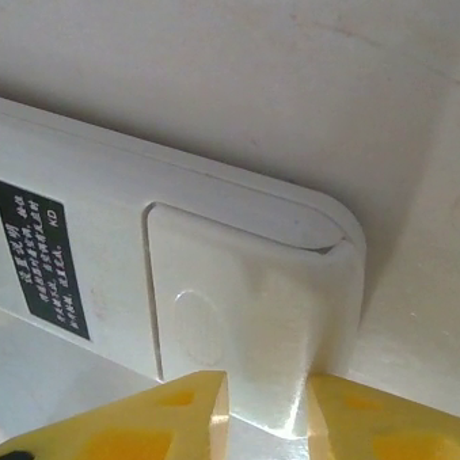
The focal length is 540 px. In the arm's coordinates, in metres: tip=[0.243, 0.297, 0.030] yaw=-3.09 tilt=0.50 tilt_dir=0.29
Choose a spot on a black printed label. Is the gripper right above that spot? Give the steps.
Black printed label: at (38, 254)
Going straight down, the gripper lands at: (278, 383)
Error right in the picture ≈ -0.052 m
Error up in the picture ≈ 0.013 m
Picture right, in the arm's axes = (cos(yaw), sin(yaw)) = (cos(-3.09), sin(-3.09)) = (-0.999, -0.052)
Picture up, in the arm's axes = (-sin(yaw), cos(yaw)) = (0.052, -0.999)
Move = error right * picture right + error up * picture up = -0.052 * (-0.999, -0.052) + 0.013 * (0.052, -0.999) = (0.053, -0.010) m
New position = tip + move = (0.243, 0.297) + (0.053, -0.010) = (0.296, 0.287) m
Distance to move = sqrt(0.053^2 + (-0.010)^2) = 0.054 m
Lined up (within 0.02 m)? 0.054 >= 0.02, so no
